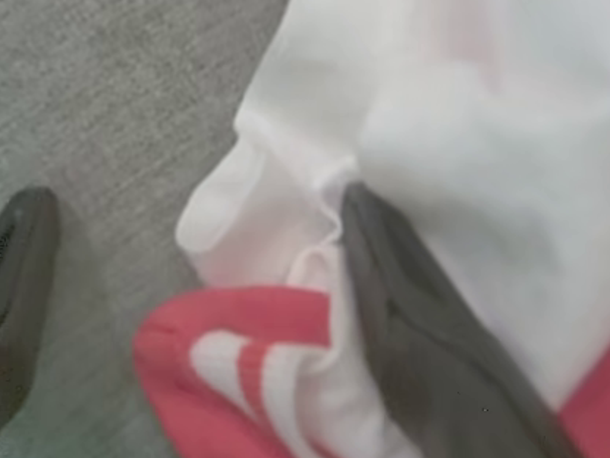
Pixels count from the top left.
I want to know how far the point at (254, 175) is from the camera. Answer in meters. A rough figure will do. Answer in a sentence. Relative to the camera, the point at (254, 175) sits at a depth of 0.10 meters.
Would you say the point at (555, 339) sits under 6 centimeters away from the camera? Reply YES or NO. NO
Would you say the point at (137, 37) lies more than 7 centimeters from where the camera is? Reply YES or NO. YES
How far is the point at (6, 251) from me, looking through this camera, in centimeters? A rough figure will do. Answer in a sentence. The camera sees the point at (6, 251) at a depth of 9 centimeters.
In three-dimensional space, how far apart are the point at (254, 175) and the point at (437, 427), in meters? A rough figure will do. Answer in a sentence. A straight line from the point at (254, 175) to the point at (437, 427) would be 0.04 meters long.
